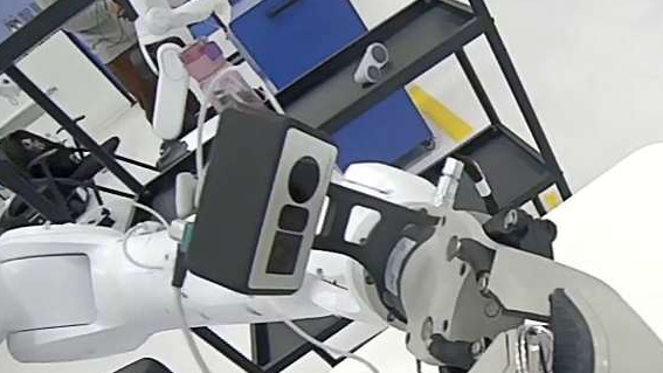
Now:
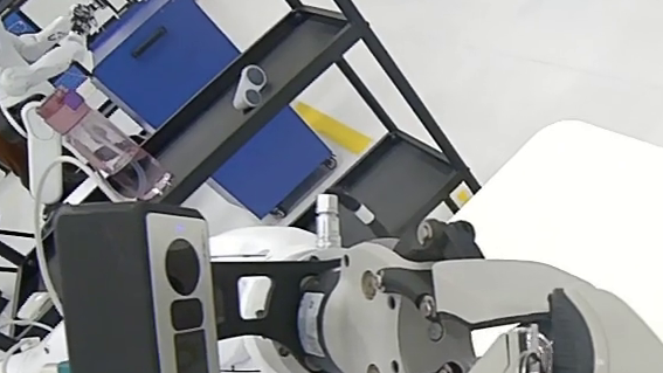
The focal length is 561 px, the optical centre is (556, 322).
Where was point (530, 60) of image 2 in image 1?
[639, 72]
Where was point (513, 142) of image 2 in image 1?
[612, 155]
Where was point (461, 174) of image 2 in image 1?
[553, 177]
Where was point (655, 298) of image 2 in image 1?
out of view
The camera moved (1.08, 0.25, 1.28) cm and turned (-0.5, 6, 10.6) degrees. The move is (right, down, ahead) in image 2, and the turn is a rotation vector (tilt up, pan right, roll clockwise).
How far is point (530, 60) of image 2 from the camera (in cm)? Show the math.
Match in image 1: (639, 72)
Lens distortion: small
Without the rotation = (639, 72) rotated by (0.5, -6, -10.6) degrees = (533, 62)
Parallax in x = 533 − 530 = 3 px, too small to triangulate
Depth by eye ≈ 213.3 cm
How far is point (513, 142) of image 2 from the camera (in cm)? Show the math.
Match in image 1: (612, 155)
Lens distortion: small
Without the rotation = (612, 155) rotated by (0.5, -6, -10.6) degrees = (521, 148)
Parallax in x = 521 − 513 = 8 px, too small to triangulate
Depth by eye ≈ 187.8 cm
